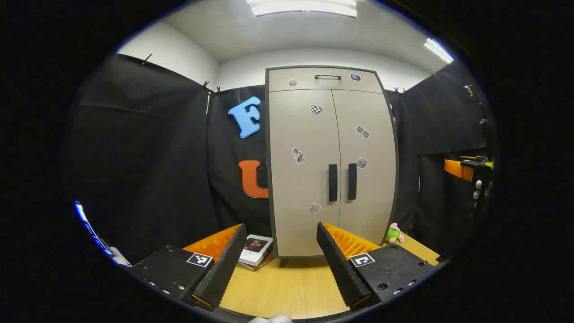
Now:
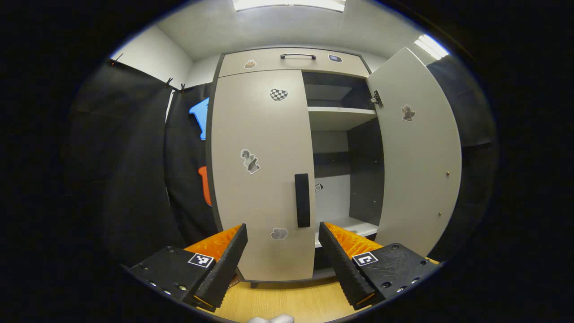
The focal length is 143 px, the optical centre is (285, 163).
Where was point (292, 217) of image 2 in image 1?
[325, 196]
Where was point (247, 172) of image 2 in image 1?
[296, 163]
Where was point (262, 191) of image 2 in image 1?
[307, 176]
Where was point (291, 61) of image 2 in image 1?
[323, 81]
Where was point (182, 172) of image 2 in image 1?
[222, 165]
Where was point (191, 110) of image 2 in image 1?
[229, 111]
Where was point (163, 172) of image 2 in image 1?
[204, 165]
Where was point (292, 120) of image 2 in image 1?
[327, 129]
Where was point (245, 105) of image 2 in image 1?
[294, 117]
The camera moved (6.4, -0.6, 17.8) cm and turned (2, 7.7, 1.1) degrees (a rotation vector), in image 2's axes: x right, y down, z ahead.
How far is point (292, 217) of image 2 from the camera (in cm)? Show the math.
Match in image 1: (325, 196)
Lens distortion: too large to triangulate
Estimated depth ≈ 32.6 cm
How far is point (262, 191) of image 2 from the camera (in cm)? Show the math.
Match in image 1: (307, 176)
Lens distortion: small
Without the rotation = (307, 176) rotated by (-2, -7.7, -1.1) degrees = (288, 181)
Parallax in x = 288 - 262 = 26 px
Pixels from centre = 288 - 285 = 3 px
Depth = (focal length × move right - pixels from centre × move ahead) / parallax = (143 × 6.4 - 3 × 17.8) / 26 = (915.2 - 53.4) / 26 = 861.8 / 26 = 33.1 cm
